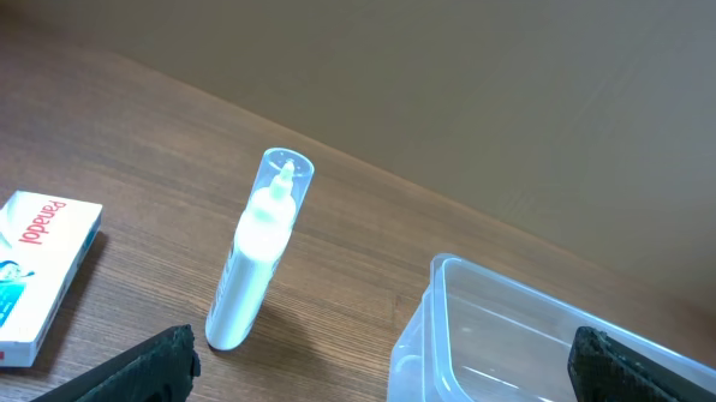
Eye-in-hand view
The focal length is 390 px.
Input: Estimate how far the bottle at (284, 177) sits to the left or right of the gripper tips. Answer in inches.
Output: Close to 2.2 inches left.
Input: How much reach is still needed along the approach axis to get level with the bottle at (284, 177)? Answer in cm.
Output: Roughly 13.6 centimetres ahead of the tips.
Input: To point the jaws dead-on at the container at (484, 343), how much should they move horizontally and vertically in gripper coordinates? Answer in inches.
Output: Go 3.1 inches right and 6.4 inches down.
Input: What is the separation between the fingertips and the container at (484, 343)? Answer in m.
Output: That's about 0.244 metres.
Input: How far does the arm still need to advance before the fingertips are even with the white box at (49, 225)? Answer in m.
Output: Estimated 0.146 metres.
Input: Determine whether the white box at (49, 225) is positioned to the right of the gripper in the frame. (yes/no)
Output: No
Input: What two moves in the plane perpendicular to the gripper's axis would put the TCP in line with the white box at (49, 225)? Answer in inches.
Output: Go 8.5 inches left and 1.8 inches down.
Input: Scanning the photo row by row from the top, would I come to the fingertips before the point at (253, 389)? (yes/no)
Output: Yes.
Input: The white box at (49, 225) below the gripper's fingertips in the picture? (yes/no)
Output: No.
